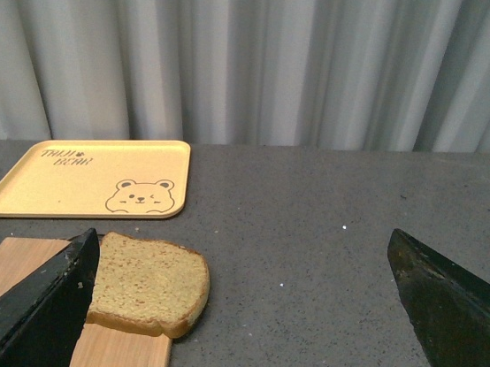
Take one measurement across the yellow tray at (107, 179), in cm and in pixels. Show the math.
True size ≈ 31.6 cm
Opposite edges: (3, 179), (187, 179)
Apparent size = 187 - 3 = 184 px
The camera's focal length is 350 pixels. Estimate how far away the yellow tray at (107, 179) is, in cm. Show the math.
Distance = focal length · true size / apparent size = 350 · 31.6 / 184 = 60.1 cm
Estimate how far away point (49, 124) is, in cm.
74.5
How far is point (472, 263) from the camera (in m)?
0.446
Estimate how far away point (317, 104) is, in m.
0.706
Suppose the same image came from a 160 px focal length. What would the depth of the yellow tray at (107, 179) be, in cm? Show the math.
Distance = focal length · true size / apparent size = 160 · 31.6 / 184 = 27.5 cm
